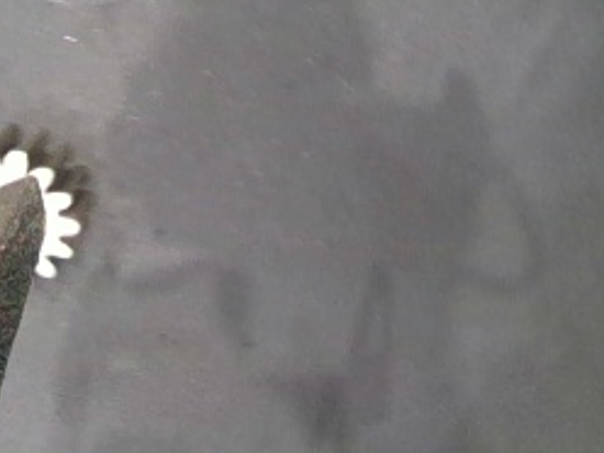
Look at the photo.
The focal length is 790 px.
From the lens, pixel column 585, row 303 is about 31 cm away.
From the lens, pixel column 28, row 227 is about 12 cm away.
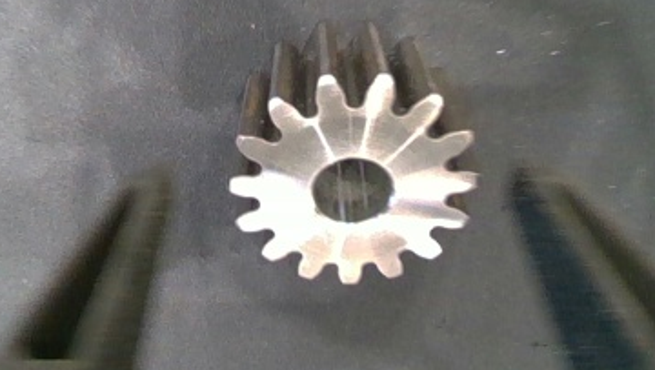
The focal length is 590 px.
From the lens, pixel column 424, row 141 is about 11 cm away.
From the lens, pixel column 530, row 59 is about 14 cm away.
